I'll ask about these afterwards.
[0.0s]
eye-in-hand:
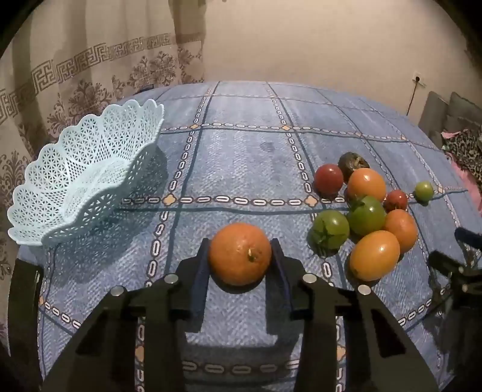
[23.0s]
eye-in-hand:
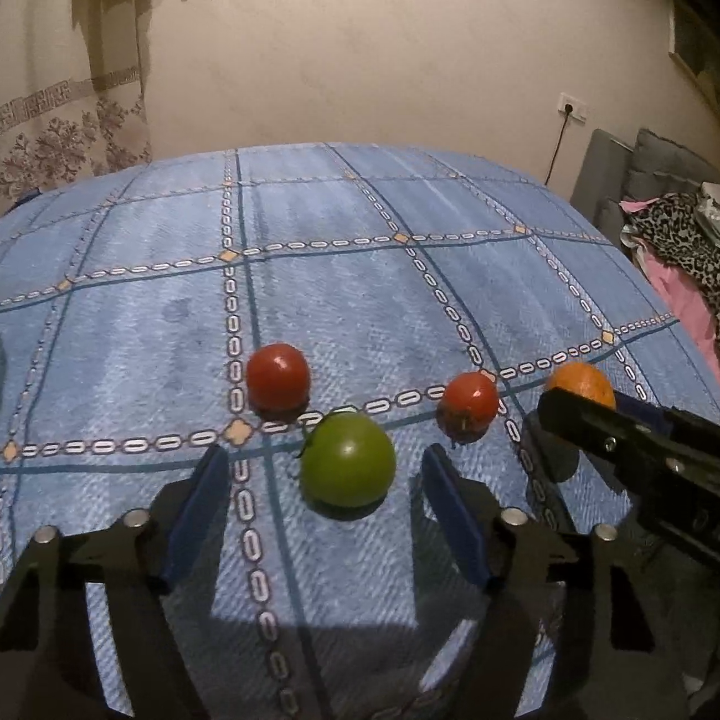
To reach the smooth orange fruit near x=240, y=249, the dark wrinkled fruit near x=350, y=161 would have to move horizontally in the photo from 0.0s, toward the left.
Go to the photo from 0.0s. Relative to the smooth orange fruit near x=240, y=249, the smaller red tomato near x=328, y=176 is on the right in the image.
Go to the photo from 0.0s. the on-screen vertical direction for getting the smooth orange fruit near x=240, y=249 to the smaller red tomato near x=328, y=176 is up
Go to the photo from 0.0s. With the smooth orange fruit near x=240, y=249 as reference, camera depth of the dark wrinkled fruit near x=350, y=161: farther.
